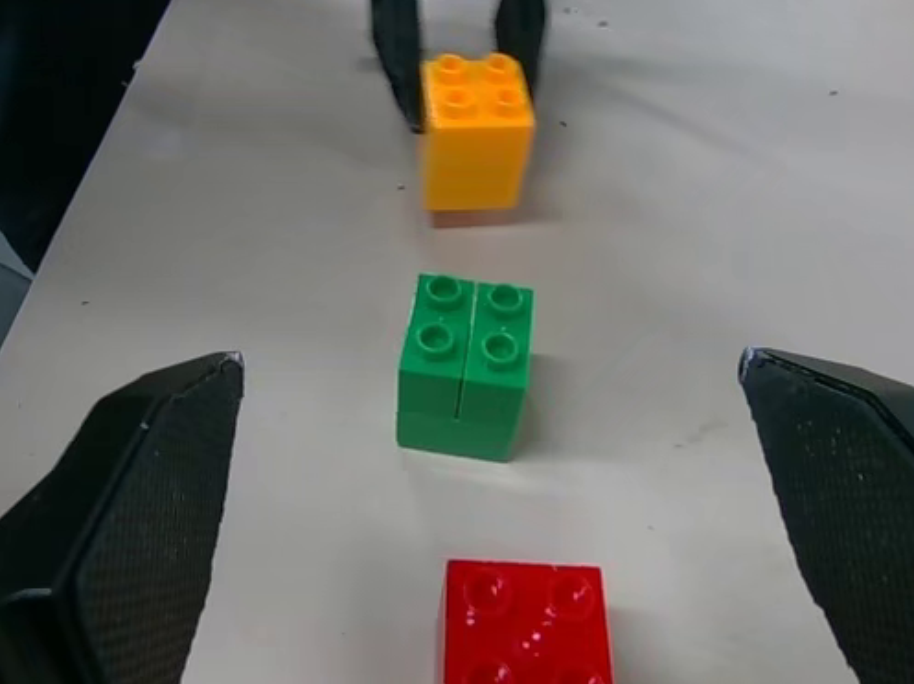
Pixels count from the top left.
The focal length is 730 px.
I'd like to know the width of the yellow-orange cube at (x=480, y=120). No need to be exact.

Approx. 3 centimeters.

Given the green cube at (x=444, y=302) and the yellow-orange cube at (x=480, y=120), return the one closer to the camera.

The green cube.

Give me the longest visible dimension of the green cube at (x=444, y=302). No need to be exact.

Approx. 3 centimeters.

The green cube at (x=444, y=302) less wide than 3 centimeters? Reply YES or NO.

YES.

